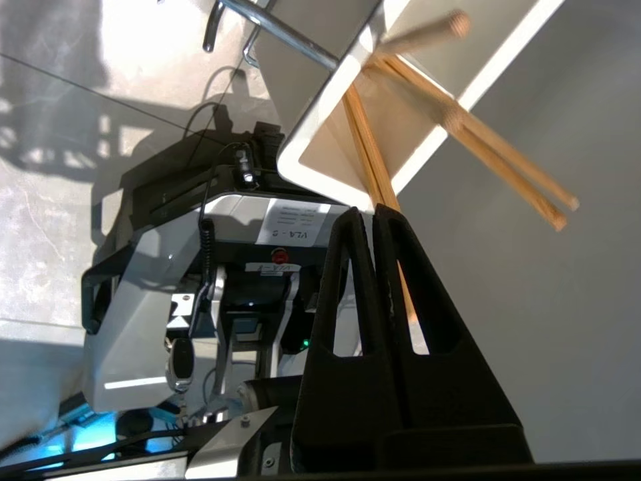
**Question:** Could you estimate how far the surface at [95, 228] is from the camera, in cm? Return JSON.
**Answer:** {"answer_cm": 94.3}

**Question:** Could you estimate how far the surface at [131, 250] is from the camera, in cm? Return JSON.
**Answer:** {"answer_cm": 70.2}

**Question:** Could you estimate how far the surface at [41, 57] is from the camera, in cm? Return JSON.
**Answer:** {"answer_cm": 68.8}

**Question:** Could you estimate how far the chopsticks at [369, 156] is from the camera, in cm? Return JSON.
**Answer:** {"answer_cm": 24.7}

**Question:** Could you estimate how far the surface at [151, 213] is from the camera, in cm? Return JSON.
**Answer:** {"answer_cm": 69.7}

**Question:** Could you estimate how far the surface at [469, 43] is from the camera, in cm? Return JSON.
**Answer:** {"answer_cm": 22.8}

